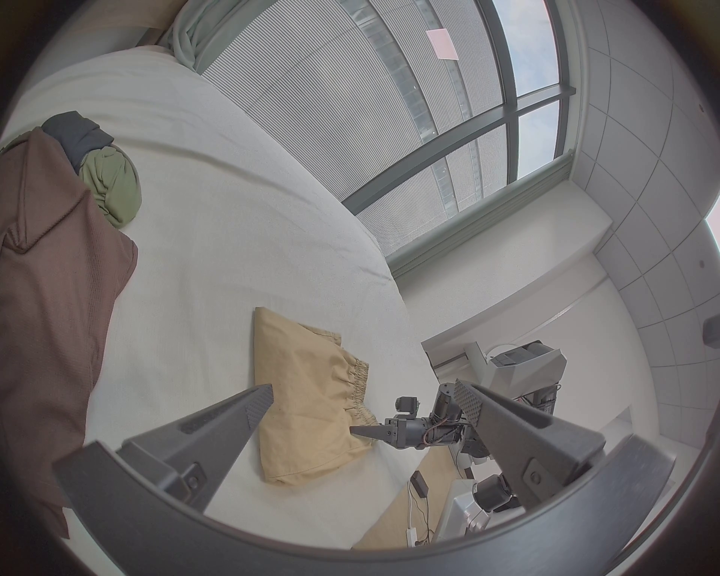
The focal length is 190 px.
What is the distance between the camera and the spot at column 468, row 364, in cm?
I'd say 217.5 cm.

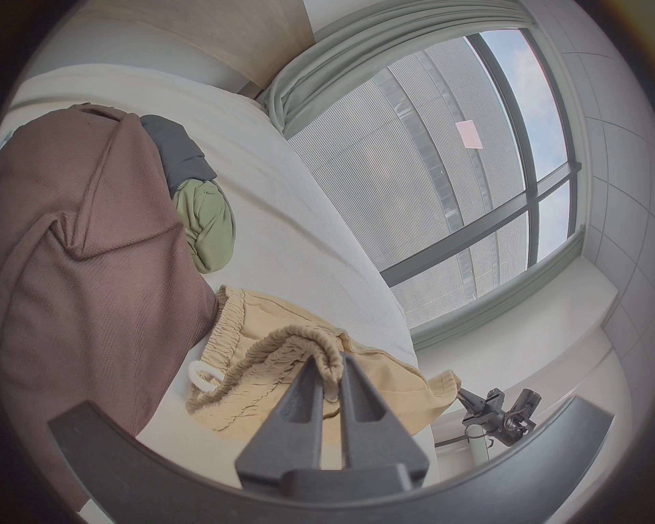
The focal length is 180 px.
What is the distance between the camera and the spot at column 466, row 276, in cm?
I'd say 143.5 cm.

